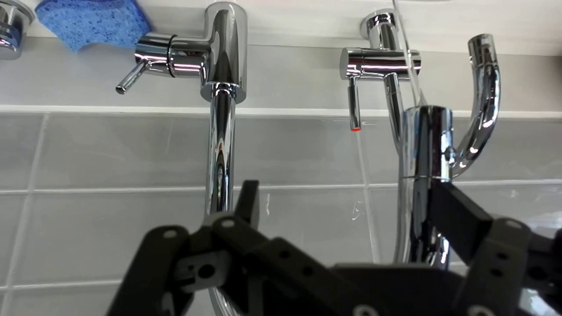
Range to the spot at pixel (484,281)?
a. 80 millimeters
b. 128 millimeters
a. 80 millimeters
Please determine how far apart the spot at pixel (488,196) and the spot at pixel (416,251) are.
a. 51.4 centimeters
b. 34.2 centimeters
b. 34.2 centimeters
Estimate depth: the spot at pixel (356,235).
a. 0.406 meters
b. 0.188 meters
a. 0.406 meters
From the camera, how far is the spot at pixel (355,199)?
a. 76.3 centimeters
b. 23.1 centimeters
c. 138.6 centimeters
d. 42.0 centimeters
d. 42.0 centimeters
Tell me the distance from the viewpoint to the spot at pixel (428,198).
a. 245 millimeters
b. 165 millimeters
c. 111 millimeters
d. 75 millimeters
b. 165 millimeters
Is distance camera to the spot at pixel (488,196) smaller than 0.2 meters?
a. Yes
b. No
b. No
